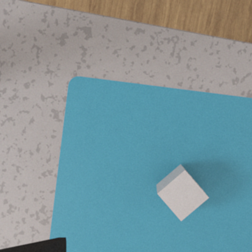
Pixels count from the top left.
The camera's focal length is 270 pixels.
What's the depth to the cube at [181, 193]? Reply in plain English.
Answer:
27.2 cm, roughly.
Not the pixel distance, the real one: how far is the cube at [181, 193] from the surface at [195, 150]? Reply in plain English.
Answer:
5.8 cm
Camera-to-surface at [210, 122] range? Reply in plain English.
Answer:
It's 30.5 cm away.
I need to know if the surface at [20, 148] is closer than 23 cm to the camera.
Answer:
no
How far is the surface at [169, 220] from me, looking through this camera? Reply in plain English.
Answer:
Looks like 31.2 cm.
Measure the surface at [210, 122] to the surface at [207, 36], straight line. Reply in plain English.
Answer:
Roughly 10.0 cm in a straight line.
